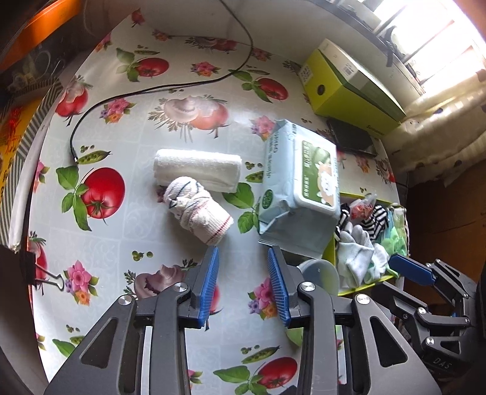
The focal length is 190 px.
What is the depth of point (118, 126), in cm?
21.2
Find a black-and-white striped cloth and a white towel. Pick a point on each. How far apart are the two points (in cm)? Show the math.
Black-and-white striped cloth: pixel (377, 222), depth: about 26.9 cm
White towel: pixel (216, 172), depth: about 21.2 cm
Difference in the image plane: about 27.9 cm
Depth difference = 26.9 - 21.2 = 5.7 cm
Total distance = sqrt(difference in the image plane^2 + depth difference^2) = sqrt(27.9^2 + 5.7^2) = 28.5 cm
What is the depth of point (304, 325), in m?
0.07
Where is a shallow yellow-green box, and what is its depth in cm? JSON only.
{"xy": [330, 97], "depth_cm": 29.6}
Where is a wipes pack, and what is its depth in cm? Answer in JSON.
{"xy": [299, 204], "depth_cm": 19.2}
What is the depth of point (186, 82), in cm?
26.7
